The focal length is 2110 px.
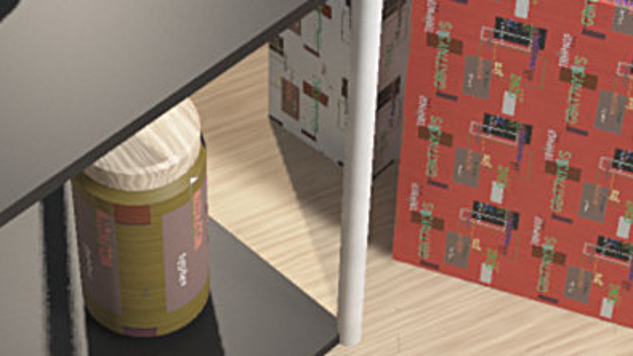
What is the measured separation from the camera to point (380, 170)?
1101mm

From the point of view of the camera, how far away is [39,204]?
3.524ft

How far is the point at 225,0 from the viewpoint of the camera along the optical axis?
2.712ft

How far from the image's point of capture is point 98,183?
94.2 centimetres

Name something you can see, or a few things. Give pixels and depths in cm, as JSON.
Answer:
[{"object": "box", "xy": [592, 106], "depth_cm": 93.8}]

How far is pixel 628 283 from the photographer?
1.015 meters

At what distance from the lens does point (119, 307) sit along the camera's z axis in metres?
0.998

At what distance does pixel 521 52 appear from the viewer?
36.58 inches
